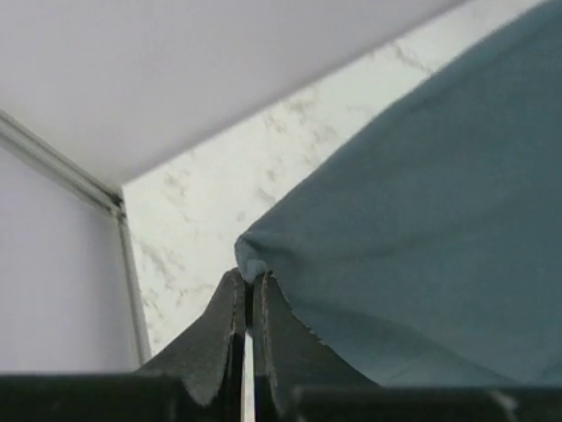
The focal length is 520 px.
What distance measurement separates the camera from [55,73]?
25.84 inches

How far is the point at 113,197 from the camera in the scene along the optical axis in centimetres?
86.7

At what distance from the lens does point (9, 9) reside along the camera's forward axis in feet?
1.871

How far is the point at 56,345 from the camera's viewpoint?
2.022 feet

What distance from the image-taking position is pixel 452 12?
2.493 feet

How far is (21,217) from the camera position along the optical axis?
660 mm

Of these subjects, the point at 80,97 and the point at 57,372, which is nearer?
the point at 57,372

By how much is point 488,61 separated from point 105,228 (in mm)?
751

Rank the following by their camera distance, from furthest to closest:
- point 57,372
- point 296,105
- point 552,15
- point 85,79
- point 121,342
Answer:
point 296,105
point 121,342
point 85,79
point 57,372
point 552,15

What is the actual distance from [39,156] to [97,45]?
0.636 feet

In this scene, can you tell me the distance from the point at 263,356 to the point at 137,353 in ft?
2.231

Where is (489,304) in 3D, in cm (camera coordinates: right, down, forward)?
(8.3, 3.7, 21.3)

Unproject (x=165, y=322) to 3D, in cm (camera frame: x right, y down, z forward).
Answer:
(-15.9, 15.4, 71.3)

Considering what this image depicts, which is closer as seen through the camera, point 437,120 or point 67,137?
point 437,120

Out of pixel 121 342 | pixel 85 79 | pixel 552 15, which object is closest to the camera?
pixel 552 15

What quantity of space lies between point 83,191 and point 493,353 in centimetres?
72.5

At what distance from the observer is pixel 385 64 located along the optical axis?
0.763m

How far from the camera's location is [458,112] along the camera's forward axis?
207 mm

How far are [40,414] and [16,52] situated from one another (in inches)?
27.17

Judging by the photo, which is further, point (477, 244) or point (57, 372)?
point (57, 372)

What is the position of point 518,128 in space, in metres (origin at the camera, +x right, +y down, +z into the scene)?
(0.092, -0.032, 0.206)

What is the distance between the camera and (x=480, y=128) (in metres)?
0.207

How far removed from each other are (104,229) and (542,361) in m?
0.744
